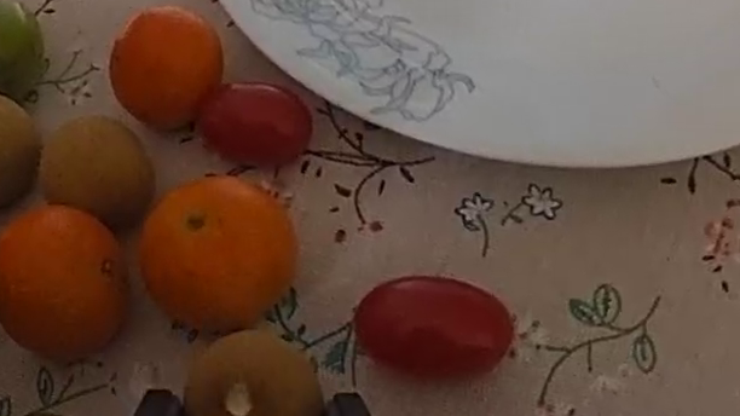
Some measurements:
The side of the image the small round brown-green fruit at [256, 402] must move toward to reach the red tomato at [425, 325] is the right.
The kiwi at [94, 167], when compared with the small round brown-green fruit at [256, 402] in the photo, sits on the left.
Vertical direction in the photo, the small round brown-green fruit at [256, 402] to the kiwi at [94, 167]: up.
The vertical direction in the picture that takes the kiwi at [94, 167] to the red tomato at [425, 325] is down.
